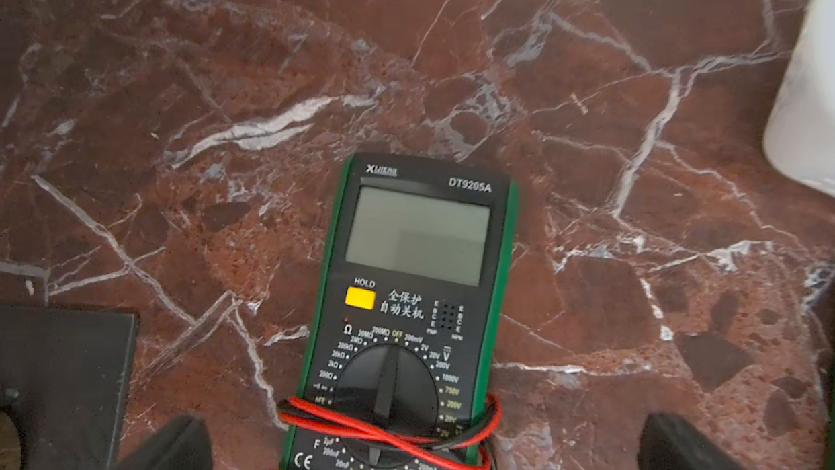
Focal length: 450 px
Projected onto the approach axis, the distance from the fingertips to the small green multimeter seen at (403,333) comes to eighty-five millimetres.
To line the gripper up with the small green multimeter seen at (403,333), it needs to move nine millimetres left.
